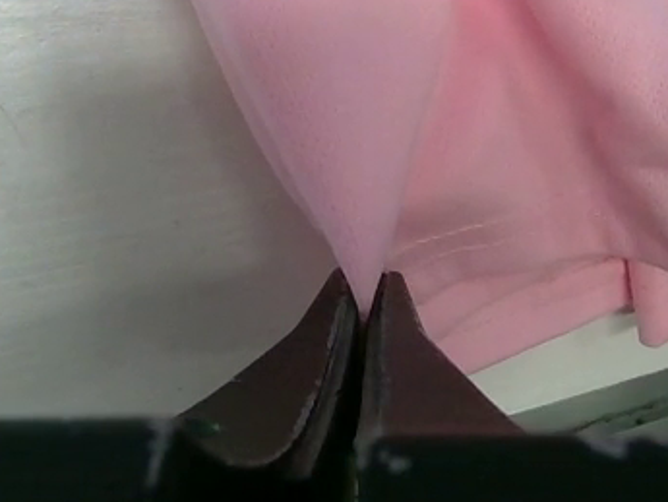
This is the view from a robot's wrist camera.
| the surface at (353, 144) to the surface at (241, 251) straight line | 38 millimeters. |
| nearest pick (the surface at (335, 14), the surface at (587, 388)) | The surface at (335, 14). |
| distance camera to the surface at (113, 342) | 169 millimeters. |
| the surface at (384, 148) to the surface at (113, 342) straight line | 71 millimeters. |
| est. distance the surface at (335, 14) to the surface at (529, 243) | 76 millimeters. |
| the surface at (353, 144) camera distance | 155 millimeters. |
| the surface at (384, 148) camera depth | 158 millimeters. |
| the surface at (241, 251) camera distance | 174 millimeters. |
